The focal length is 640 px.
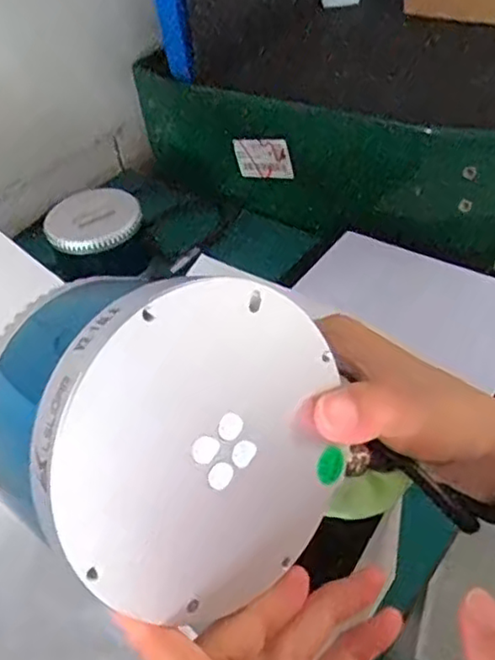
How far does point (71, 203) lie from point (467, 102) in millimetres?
628

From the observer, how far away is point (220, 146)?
74.3 cm

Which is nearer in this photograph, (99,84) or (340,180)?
(340,180)

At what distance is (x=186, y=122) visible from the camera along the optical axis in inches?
29.82

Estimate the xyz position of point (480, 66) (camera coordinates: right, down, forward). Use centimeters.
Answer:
(31.5, -35.6, 85.7)

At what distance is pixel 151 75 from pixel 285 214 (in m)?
0.231

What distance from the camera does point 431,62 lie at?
0.908m

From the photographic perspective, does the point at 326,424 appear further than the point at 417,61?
No

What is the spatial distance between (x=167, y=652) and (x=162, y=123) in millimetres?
713

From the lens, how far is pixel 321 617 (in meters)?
0.211

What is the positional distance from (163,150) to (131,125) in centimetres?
8.3

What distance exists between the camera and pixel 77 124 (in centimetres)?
80.9

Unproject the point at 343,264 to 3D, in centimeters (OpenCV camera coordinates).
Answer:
(10.4, -7.1, 68.6)

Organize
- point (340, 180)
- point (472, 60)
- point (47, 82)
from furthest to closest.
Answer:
point (472, 60) > point (47, 82) > point (340, 180)

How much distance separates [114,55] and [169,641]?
77.5cm

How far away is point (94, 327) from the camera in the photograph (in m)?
0.170

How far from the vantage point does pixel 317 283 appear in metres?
0.716

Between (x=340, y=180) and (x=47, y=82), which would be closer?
(x=340, y=180)

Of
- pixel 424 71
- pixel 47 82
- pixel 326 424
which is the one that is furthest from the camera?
pixel 424 71

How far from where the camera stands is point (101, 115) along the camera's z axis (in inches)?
32.51

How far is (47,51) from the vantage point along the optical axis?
744 millimetres

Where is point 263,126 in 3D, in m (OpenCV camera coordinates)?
(0.018, -0.220, 0.689)

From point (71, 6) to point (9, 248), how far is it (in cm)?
42.2
